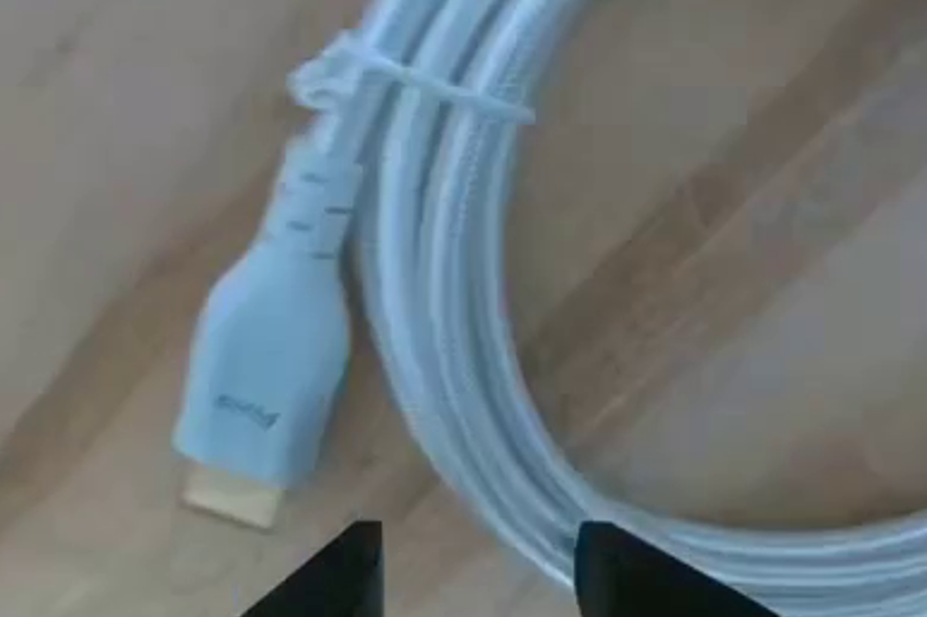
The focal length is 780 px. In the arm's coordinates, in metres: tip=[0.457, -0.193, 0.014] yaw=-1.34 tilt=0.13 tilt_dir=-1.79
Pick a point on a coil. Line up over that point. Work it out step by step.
Coil: at (459, 308)
Going straight down, the gripper lands at: (471, 526)
Offset right in the picture ≈ -0.003 m
Offset up in the picture ≈ 0.031 m
Picture right, in the arm's axes = (cos(yaw), sin(yaw)) = (cos(-1.34), sin(-1.34)) = (0.229, -0.973)
Picture up, in the arm's axes = (-sin(yaw), cos(yaw)) = (0.973, 0.229)
Move = offset right · picture right + offset up · picture up = -0.003 · (0.229, -0.973) + 0.031 · (0.973, 0.229) = (0.029, 0.010) m
Goal = tip + move = (0.457, -0.193) + (0.029, 0.010) = (0.486, -0.183) m
Length of the move = √(0.029² + 0.010²) = 0.031 m
Lined up before moving (within 0.02 m)? 0.031 ≥ 0.02, so no
